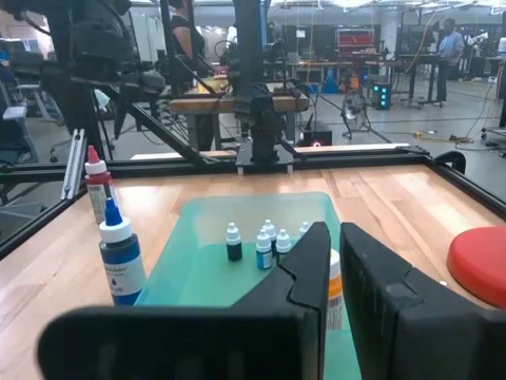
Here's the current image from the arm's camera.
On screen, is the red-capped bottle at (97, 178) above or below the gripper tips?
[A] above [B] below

A

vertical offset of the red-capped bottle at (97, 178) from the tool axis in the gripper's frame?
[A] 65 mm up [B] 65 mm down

B

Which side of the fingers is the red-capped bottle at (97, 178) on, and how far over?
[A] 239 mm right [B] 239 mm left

B

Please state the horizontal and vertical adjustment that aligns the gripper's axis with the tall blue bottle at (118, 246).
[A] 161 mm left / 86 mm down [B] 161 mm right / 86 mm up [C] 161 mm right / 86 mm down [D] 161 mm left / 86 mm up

A

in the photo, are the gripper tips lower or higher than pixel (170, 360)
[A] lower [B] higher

B

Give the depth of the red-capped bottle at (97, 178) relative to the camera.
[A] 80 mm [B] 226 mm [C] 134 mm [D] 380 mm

D

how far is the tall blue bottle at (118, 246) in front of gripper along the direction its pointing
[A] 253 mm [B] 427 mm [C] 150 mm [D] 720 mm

C

